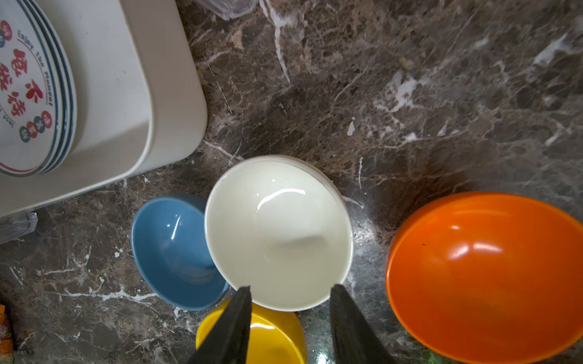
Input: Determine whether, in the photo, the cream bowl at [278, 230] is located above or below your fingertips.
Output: Above.
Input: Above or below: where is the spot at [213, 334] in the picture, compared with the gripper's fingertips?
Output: Below.
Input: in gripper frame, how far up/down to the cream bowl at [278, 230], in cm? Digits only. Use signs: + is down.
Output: 3.3
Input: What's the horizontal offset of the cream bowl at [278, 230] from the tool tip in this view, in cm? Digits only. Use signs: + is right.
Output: -1.0
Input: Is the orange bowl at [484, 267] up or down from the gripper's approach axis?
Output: down
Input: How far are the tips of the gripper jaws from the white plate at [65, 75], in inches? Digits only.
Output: 11.7
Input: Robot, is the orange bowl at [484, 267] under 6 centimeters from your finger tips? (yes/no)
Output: No.
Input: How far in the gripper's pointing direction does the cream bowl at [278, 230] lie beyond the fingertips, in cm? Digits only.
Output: 8.4
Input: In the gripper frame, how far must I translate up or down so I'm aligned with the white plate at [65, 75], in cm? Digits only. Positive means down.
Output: -8.4
